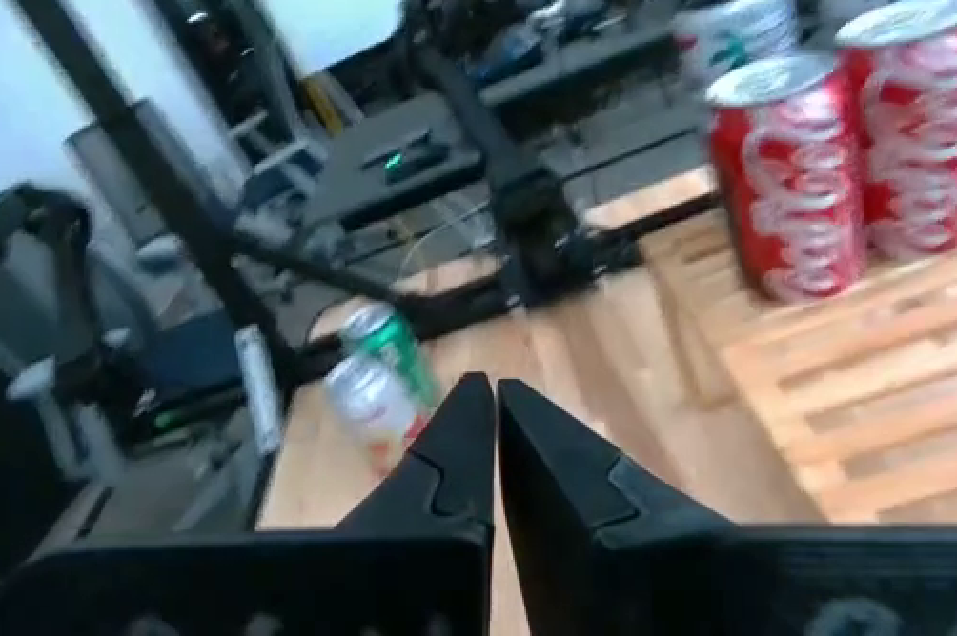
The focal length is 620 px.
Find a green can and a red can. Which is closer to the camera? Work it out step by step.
Green can: at (374, 332), depth ≈ 60.4 cm
Red can: at (786, 134), depth ≈ 28.3 cm
Compare the depths: 28.3 < 60.4
Answer: red can
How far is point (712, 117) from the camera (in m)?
0.308
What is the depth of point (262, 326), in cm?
76.7
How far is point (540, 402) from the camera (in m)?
0.092
